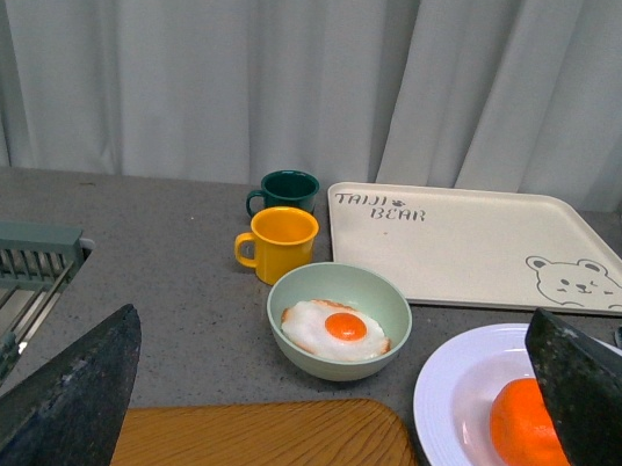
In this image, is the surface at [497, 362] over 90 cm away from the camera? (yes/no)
No.
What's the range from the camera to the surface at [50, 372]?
It's about 7.3 cm away.
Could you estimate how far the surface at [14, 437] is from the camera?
Roughly 6.0 cm from the viewpoint.
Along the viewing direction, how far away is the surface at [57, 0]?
Roughly 60.0 cm from the viewpoint.
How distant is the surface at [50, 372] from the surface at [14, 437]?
Straight line: 1.4 cm.
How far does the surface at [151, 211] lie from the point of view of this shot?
It's about 66.6 cm away.
